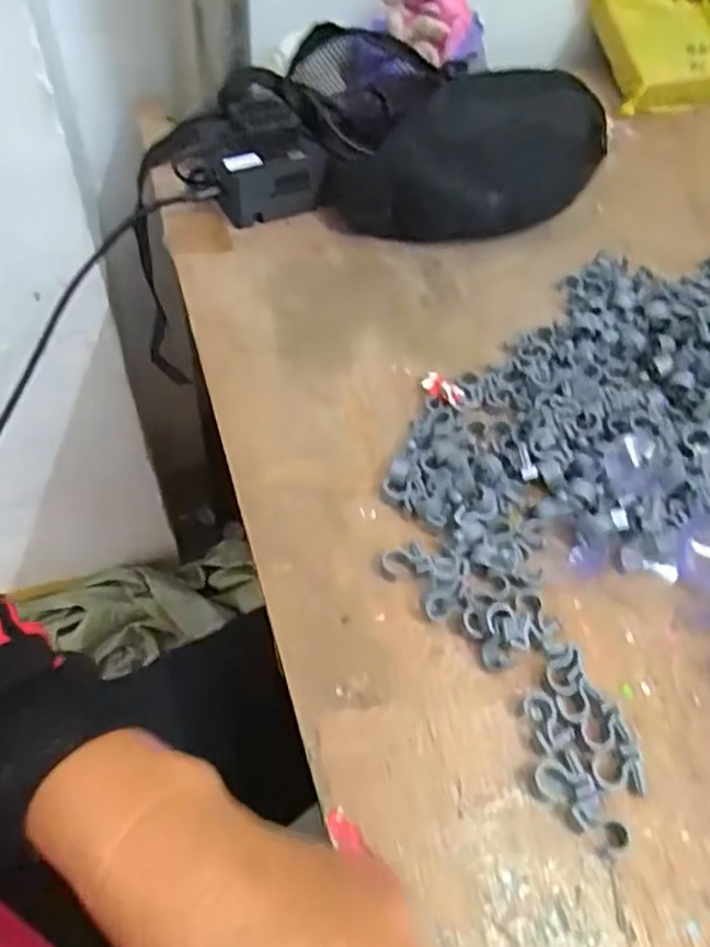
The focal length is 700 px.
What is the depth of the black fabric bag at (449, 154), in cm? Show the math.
Endpoints: (328, 173), (608, 141)
True size ≈ 21.5 cm
Apparent size = √((608 − 328)² + (173 − 141)²) = 282 px
Distance = focal length × true size ÷ apparent size = 700 × 21.5 ÷ 282 = 53.4 cm
